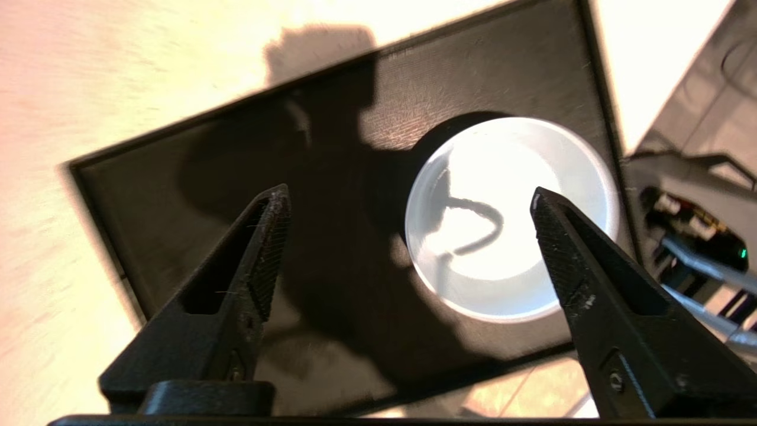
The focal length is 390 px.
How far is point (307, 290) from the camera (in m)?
0.282
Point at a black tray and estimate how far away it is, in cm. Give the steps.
Location: (369, 348)
Opposite edges: (323, 71), (438, 392)
Span in the image = √((438 - 323)² + (392 - 71)²) = 341 px
Physical span ≈ 24.8 cm
Distance from the camera = focal length × physical span / span in the image = 390 × 24.8 / 341 = 28.4 cm
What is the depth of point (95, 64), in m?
0.259
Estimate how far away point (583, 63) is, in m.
0.254
